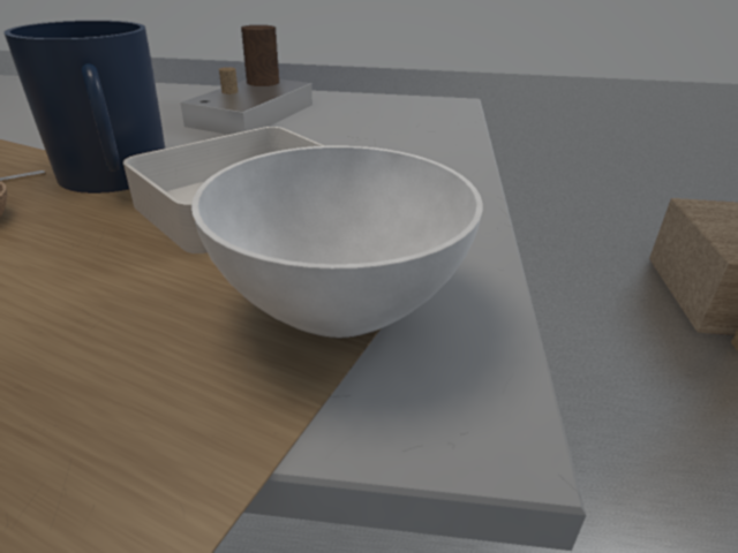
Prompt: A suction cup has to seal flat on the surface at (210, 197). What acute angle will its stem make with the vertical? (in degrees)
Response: 84°

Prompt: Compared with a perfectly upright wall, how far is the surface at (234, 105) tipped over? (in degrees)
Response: 88°

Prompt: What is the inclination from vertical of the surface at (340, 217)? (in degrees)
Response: 36°

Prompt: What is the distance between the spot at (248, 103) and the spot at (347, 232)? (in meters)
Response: 0.31 meters

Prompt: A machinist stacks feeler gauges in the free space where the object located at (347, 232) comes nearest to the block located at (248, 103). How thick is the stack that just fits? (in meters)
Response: 0.25 meters

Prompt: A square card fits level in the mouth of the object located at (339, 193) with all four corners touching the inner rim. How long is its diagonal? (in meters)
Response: 0.14 meters

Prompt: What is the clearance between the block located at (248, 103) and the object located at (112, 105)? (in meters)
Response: 0.09 meters

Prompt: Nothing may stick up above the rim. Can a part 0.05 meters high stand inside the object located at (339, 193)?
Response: yes

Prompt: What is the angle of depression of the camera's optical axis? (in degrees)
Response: 33°

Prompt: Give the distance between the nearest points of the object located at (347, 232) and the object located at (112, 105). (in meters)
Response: 0.14 meters

